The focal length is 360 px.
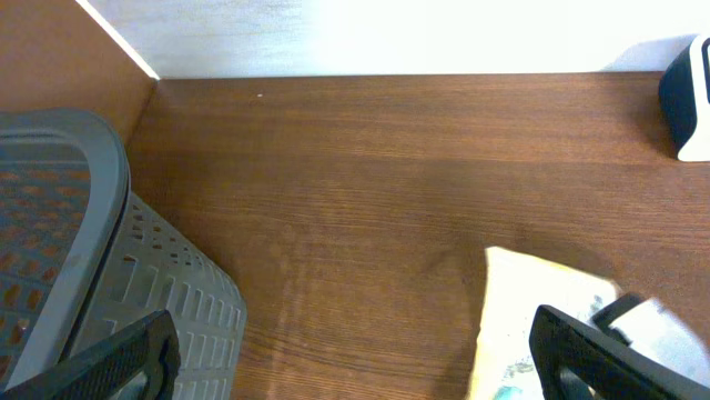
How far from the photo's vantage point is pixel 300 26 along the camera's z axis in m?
0.516

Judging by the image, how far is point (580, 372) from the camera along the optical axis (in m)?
0.074

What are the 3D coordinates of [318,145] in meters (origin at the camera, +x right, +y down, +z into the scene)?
(-0.056, -0.083, 0.532)

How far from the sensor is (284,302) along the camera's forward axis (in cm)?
43.9

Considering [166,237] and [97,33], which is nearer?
[166,237]

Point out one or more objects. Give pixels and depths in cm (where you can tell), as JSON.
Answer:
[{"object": "packet", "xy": [533, 311]}, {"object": "scanner", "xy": [691, 100], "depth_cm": 40.4}, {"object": "grey perforated basket", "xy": [100, 256], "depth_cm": 17.5}]

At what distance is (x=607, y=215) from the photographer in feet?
1.360

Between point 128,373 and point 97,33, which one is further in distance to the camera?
point 97,33

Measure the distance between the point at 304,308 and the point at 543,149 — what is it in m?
0.363

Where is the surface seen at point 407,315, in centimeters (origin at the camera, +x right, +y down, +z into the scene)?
(5.7, 12.8, 40.6)

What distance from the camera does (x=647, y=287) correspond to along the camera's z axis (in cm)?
37.5

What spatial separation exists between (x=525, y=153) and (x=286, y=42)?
14.98 inches

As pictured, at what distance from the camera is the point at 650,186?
0.419m

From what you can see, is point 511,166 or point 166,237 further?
point 511,166

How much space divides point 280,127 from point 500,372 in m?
0.439

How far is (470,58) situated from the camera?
51.6 centimetres

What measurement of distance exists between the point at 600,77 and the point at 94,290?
1.989 feet

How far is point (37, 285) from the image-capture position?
37.2cm
